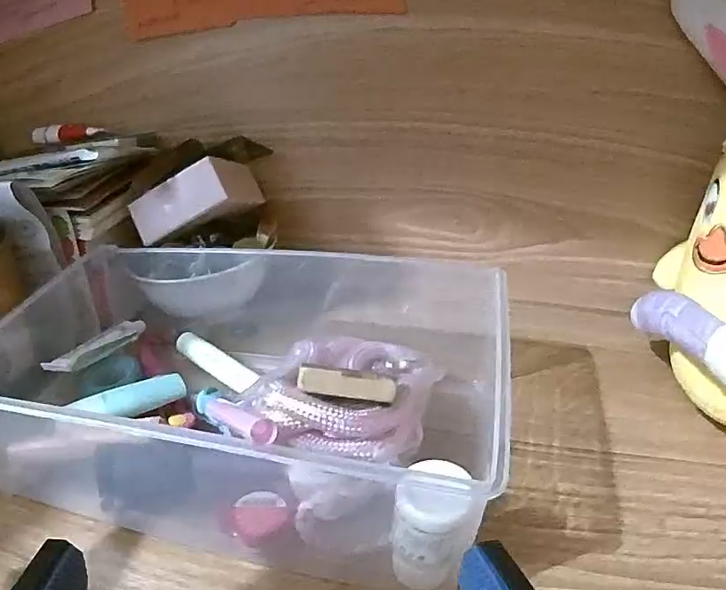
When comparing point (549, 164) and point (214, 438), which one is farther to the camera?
point (549, 164)

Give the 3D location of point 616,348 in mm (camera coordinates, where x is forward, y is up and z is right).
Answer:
(357, -29, 178)

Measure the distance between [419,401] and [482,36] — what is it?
24.6 centimetres

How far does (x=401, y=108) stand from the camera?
14.43 inches

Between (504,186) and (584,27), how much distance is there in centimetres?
13.1

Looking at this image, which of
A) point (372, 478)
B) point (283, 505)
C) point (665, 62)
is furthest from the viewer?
point (665, 62)

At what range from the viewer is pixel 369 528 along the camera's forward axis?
17.7 cm

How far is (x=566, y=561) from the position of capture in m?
0.207

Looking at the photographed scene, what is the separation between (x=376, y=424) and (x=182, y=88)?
30.5 cm

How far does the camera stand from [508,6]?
0.319m

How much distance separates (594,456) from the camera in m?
0.266

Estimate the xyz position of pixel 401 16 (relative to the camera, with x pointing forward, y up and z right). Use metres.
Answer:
(0.338, 0.188, 0.032)

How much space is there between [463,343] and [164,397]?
167mm

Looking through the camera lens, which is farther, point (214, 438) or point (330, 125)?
point (330, 125)

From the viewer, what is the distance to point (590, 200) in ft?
1.199

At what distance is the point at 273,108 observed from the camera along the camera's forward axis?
38.2 centimetres

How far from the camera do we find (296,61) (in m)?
0.364

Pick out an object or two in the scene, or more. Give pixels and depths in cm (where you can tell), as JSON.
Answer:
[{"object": "small white bottle", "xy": [427, 523], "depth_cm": 17.0}, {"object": "pink cord", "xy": [344, 421]}, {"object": "clear plastic bin", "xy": [494, 385]}]
